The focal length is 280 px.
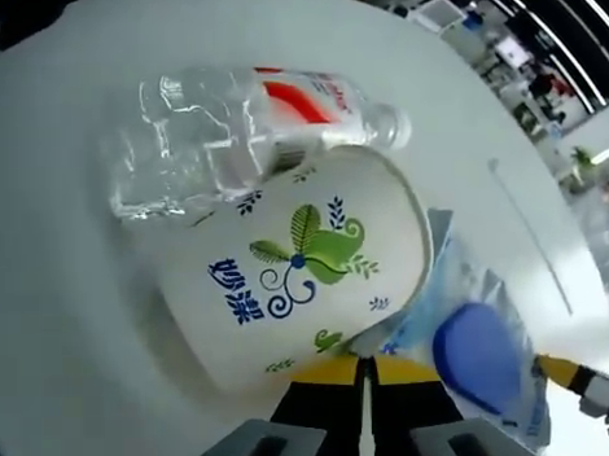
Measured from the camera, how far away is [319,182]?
0.270ft

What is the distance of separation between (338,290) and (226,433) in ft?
0.265

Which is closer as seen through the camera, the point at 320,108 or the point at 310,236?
the point at 310,236

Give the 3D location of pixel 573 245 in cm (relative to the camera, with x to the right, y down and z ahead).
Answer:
(65.5, 3.7, 43.3)

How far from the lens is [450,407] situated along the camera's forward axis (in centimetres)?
6.4

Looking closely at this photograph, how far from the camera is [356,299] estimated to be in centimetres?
7.8

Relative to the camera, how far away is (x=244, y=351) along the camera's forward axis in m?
0.063

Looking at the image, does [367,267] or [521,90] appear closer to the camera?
[367,267]

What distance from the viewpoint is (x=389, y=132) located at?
0.157m

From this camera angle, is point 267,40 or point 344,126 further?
point 267,40

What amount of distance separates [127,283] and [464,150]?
351 mm

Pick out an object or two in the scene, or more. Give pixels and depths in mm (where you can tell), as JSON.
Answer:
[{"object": "white table", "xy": [47, 308]}, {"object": "white paper cup", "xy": [292, 270], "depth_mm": 69}, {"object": "clear plastic packet", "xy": [474, 354]}, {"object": "clear plastic bottle", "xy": [242, 135]}]

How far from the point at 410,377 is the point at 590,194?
161.5 cm

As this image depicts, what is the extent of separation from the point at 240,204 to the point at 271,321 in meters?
0.035

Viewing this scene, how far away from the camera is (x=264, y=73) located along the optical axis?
102 millimetres

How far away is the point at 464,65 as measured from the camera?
0.638 m

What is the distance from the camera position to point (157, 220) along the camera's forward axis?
4.56 inches

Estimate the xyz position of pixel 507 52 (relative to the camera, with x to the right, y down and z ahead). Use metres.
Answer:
(2.083, -2.016, 1.937)
